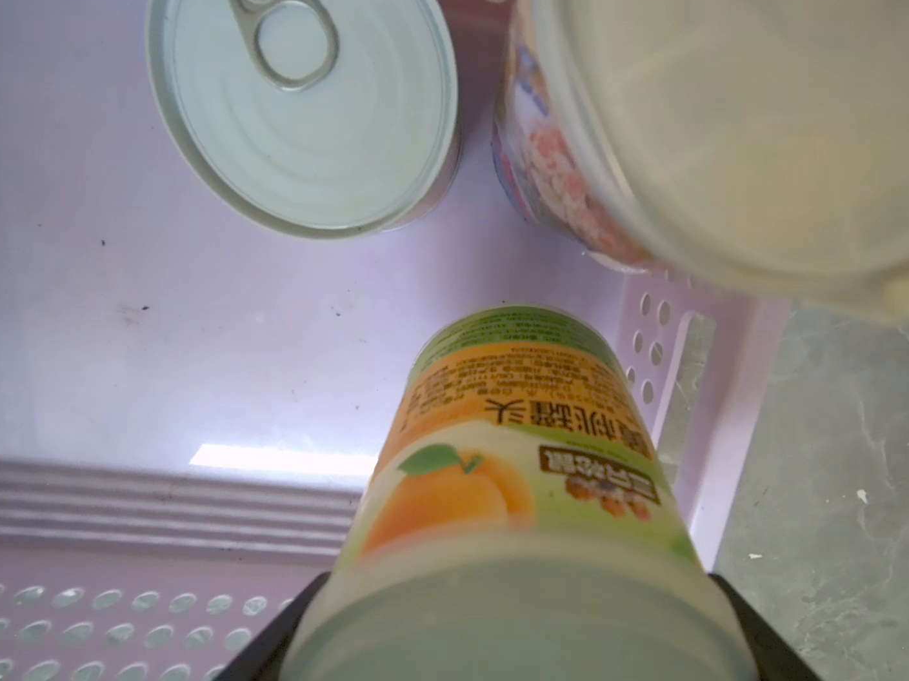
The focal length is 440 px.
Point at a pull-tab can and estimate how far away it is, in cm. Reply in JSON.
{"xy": [303, 92], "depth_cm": 11.7}
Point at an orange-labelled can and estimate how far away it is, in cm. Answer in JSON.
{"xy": [516, 489], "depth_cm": 6.9}
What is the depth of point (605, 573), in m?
0.060
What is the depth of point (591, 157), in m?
0.059
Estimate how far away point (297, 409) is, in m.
0.200
